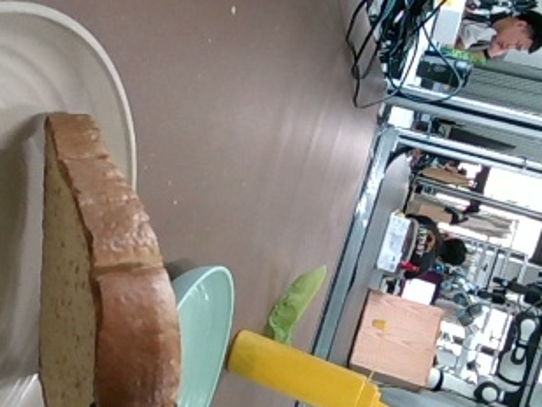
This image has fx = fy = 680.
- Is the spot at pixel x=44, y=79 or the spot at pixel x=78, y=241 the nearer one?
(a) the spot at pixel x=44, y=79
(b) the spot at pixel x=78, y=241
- b
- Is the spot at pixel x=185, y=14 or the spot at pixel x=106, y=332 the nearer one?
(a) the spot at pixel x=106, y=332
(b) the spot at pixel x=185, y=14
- a
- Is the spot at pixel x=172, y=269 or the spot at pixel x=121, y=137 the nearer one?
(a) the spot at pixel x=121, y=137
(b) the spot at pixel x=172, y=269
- a
